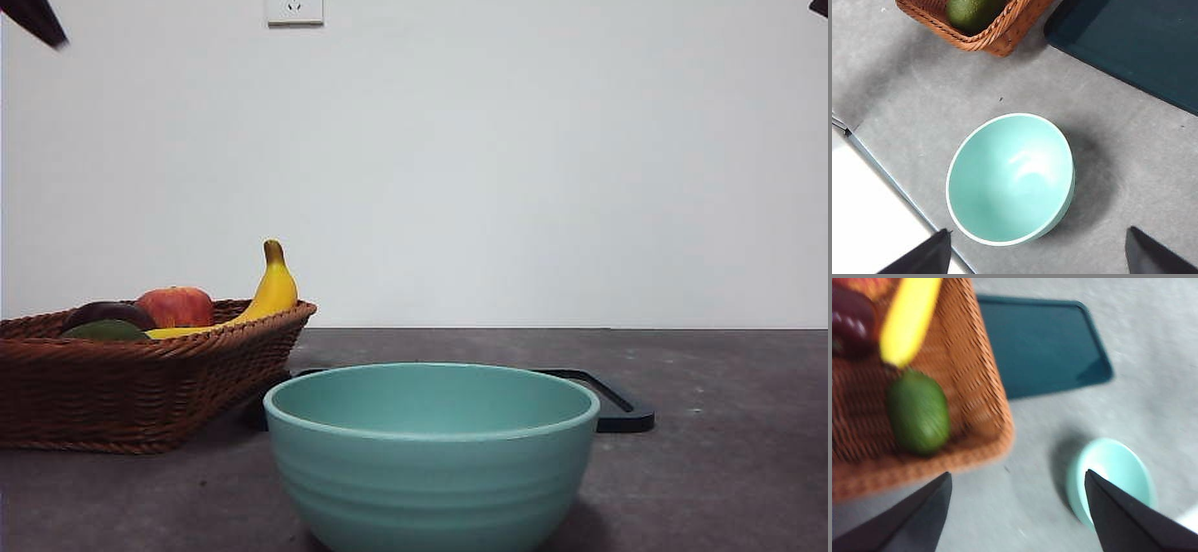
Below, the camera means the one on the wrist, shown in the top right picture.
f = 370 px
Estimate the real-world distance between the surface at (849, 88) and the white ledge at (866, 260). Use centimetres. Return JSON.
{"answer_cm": 26.4}

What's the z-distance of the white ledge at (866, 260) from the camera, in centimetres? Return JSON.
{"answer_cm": 41.4}

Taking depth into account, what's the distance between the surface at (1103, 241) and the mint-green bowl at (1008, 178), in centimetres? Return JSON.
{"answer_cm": 11.3}

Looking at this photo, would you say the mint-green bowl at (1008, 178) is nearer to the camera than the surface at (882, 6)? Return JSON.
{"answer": true}

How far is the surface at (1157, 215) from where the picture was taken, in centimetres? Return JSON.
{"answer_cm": 30.8}

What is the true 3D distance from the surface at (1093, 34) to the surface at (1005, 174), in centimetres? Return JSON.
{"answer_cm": 18.3}

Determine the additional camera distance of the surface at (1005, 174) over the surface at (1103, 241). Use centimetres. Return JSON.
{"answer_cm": 5.9}

